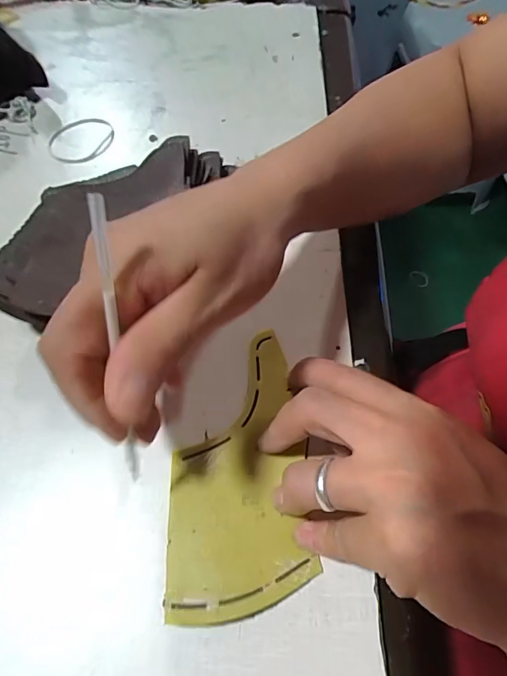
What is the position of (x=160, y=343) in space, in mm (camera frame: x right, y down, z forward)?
(-33, 2, 154)

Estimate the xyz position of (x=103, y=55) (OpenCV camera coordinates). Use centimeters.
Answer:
(-15.2, -28.8, 43.8)

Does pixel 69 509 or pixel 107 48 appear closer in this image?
pixel 69 509

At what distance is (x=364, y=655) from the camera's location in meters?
0.19

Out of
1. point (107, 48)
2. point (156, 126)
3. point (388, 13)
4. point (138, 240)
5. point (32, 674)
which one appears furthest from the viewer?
point (388, 13)

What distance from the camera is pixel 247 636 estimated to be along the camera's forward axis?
19.4cm

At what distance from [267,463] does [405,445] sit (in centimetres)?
8.4

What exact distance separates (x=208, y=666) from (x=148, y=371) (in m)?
0.14

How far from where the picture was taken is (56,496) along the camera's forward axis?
226mm

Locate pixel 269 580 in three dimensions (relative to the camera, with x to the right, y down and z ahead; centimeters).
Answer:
(0.7, 11.4, 20.2)

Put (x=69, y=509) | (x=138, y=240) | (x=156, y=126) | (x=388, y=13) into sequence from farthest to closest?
(x=388, y=13) → (x=156, y=126) → (x=69, y=509) → (x=138, y=240)

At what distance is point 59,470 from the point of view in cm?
23.1

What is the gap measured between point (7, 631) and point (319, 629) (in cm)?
14.2

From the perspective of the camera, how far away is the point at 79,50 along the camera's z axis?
17.46 inches

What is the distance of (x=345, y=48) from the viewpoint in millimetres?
472

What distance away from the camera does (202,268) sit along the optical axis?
0.16 m

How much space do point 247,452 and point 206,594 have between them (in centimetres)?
6.9

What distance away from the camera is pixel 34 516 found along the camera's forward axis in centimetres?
22.1

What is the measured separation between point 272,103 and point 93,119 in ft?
0.53

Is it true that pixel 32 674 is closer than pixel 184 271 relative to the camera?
No

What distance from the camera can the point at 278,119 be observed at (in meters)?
0.38

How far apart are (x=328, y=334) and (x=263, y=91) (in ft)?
0.86

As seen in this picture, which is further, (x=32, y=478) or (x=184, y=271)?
(x=32, y=478)
